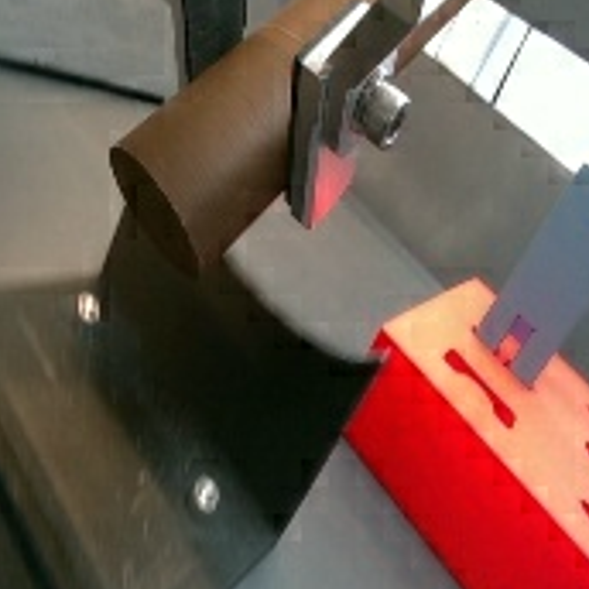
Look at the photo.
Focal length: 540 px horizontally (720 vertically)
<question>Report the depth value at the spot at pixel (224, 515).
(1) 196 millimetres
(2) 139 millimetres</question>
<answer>(1) 196 millimetres</answer>
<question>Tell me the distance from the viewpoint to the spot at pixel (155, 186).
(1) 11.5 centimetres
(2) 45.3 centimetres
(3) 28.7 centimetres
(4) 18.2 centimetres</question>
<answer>(1) 11.5 centimetres</answer>
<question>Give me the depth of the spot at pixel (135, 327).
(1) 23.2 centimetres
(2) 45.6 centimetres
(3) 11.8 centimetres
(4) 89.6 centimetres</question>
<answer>(1) 23.2 centimetres</answer>
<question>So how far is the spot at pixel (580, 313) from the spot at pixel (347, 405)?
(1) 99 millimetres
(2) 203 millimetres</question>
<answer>(2) 203 millimetres</answer>
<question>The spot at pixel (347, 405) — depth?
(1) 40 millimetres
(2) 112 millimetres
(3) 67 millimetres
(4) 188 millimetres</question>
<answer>(4) 188 millimetres</answer>
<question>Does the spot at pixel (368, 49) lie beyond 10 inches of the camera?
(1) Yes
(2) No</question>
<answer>(2) No</answer>
